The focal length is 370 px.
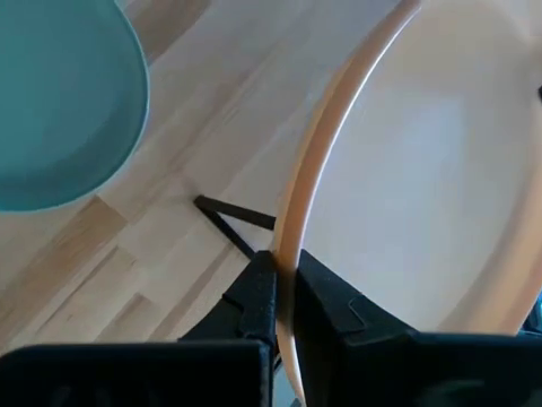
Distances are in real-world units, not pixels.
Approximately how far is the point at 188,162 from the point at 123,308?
0.150 meters

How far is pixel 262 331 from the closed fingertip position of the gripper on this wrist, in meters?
0.049

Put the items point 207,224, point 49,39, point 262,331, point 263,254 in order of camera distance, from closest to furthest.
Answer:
1. point 262,331
2. point 263,254
3. point 49,39
4. point 207,224

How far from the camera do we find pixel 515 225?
7.84 inches

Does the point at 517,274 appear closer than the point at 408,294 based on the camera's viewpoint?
No

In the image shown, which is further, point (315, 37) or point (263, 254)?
point (315, 37)

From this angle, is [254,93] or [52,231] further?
[254,93]

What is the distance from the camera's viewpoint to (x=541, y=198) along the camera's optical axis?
0.649 ft

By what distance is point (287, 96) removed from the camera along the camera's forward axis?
0.403 metres

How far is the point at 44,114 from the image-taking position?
0.879 ft

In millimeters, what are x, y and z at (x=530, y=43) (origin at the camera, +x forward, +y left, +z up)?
(154, -104, 64)

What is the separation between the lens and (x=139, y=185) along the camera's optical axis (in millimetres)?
322

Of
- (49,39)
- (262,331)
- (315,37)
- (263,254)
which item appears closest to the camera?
(262,331)

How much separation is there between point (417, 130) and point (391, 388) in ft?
0.364

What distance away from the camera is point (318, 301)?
2.88 inches

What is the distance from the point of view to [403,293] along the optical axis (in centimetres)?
16.4

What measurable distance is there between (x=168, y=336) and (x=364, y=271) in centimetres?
28.5

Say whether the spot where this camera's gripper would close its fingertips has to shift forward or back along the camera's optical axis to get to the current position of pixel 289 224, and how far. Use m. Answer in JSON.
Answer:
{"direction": "back", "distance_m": 0.020}

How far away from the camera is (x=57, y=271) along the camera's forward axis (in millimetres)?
293

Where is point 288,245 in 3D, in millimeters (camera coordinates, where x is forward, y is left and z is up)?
(90, -4, -10)

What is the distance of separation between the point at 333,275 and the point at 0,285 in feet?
0.968

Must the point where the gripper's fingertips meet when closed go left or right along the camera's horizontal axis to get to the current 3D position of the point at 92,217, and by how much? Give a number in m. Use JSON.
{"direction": "left", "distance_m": 0.156}

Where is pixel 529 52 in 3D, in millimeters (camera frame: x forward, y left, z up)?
(156, -105, 62)

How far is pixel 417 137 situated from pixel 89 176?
249mm

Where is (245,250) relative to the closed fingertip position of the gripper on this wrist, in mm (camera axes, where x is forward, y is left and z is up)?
(293, 32, -33)

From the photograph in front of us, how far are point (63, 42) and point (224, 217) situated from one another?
20.8 cm

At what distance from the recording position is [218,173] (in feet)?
1.209
